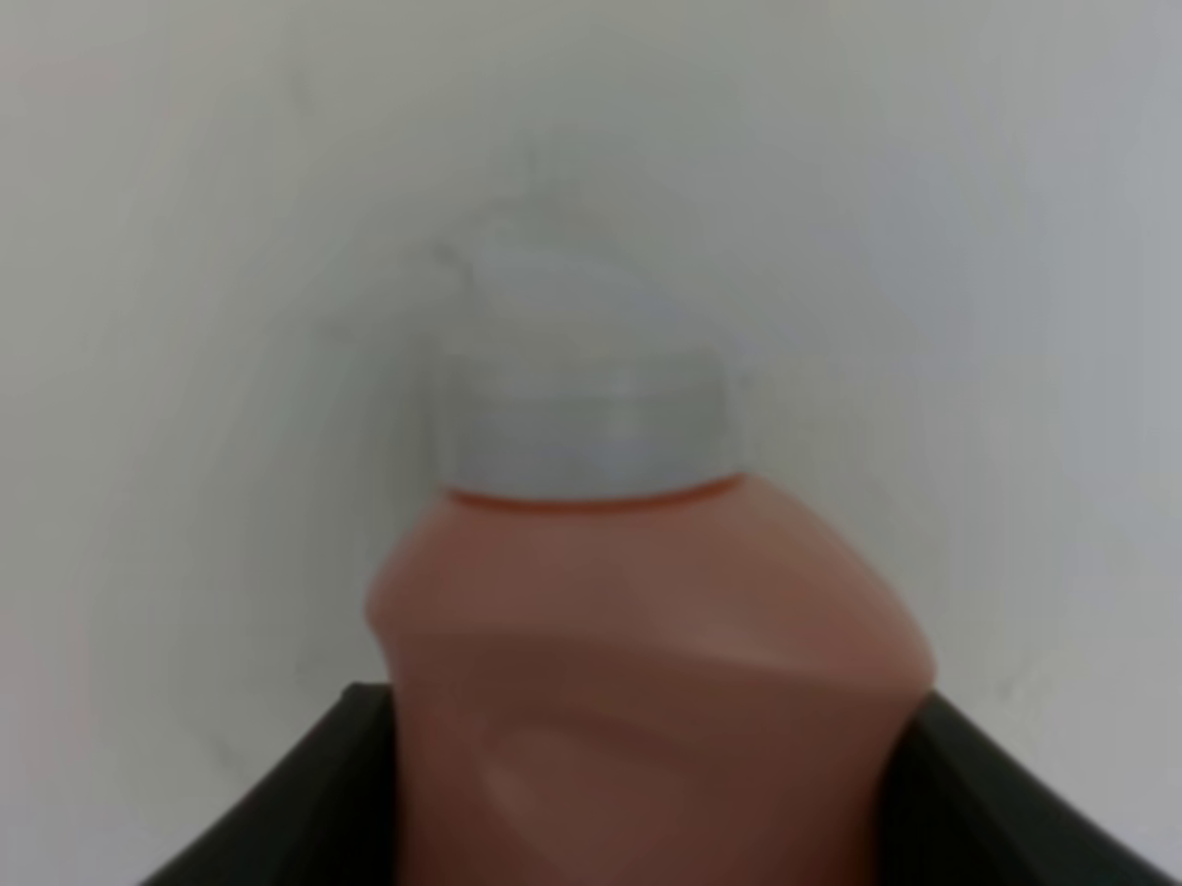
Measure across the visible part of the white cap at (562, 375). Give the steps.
True size ~ 3.4 cm
Edges: (436, 375), (728, 375)
Size in the image = 728 - 436 = 292 px
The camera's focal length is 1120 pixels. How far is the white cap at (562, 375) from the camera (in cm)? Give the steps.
Depth = focal length * true size / size in the image = 1120 * 3.4 / 292 = 13.0 cm
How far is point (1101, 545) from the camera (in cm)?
13.9
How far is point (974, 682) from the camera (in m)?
0.143
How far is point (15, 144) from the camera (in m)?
0.141
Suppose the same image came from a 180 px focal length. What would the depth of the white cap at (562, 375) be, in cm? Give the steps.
Depth = focal length * true size / size in the image = 180 * 3.4 / 292 = 2.1 cm
